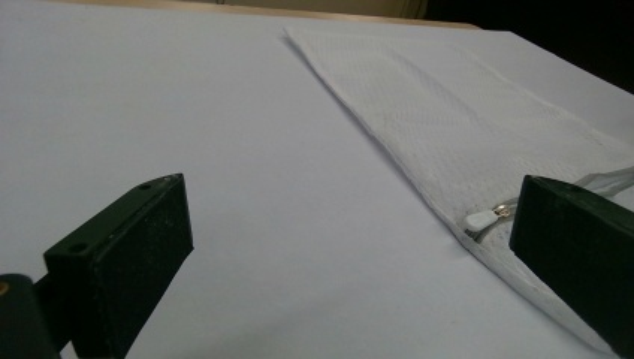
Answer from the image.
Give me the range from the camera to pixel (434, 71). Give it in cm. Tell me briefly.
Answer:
Its depth is about 41.3 centimetres.
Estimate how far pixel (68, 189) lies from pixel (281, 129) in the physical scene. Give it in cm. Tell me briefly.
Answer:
Around 14.3 centimetres, point to point.
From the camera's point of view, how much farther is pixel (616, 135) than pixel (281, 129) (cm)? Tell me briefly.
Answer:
13.3 centimetres.
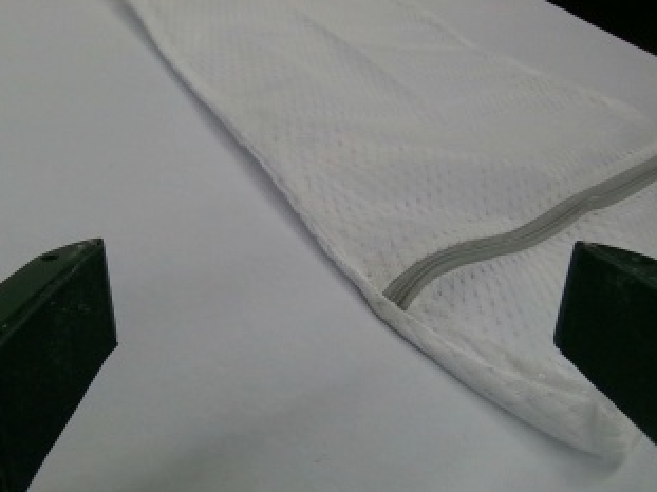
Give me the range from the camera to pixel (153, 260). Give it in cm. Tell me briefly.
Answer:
Its depth is about 17.4 centimetres.
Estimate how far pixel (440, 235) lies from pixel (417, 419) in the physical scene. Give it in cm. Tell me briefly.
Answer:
Around 9.4 centimetres, point to point.
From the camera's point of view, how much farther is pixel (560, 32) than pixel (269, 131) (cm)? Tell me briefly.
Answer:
27.8 centimetres.
